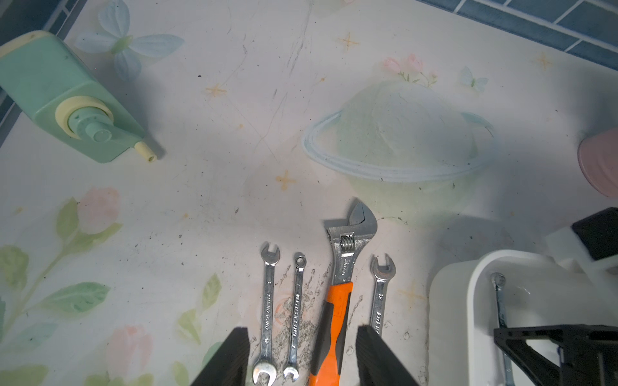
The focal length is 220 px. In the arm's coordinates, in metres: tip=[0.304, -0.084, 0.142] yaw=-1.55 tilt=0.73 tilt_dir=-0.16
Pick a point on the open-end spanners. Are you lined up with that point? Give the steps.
Open-end spanners: at (269, 301)
Where the gripper would land, going straight down: (282, 292)
Gap right in the image: about -0.012 m
Gap up in the image: about -0.008 m
Image right, in the arm's axes = (cos(yaw), sin(yaw)) = (cos(-1.55), sin(-1.55)) = (0.021, -1.000)
Image up, in the arm's axes = (-sin(yaw), cos(yaw)) = (1.000, 0.021)
Move = gap right * image right + gap up * image up = -0.012 * (0.021, -1.000) + (-0.008) * (1.000, 0.021) = (-0.008, 0.012) m
Target = tip + move = (0.304, -0.084) + (-0.008, 0.012) = (0.296, -0.072) m
Distance to move = sqrt((-0.008)^2 + 0.012^2) = 0.014 m
Lined up (within 0.02 m)? 0.014 < 0.02, so yes
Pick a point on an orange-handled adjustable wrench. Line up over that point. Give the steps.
Orange-handled adjustable wrench: at (334, 320)
Where the gripper would land, going straight down: (282, 292)
Gap right in the image: about 0.051 m
Gap up in the image: about -0.024 m
Image right, in the arm's axes = (cos(yaw), sin(yaw)) = (cos(-1.55), sin(-1.55)) = (0.021, -1.000)
Image up, in the arm's axes = (-sin(yaw), cos(yaw)) = (1.000, 0.021)
Move = gap right * image right + gap up * image up = 0.051 * (0.021, -1.000) + (-0.024) * (1.000, 0.021) = (-0.023, -0.052) m
Target = tip + move = (0.304, -0.084) + (-0.023, -0.052) = (0.281, -0.136) m
Distance to move = sqrt((-0.023)^2 + (-0.052)^2) = 0.057 m
Already lined up (within 0.02 m)? 0.057 >= 0.02, so no
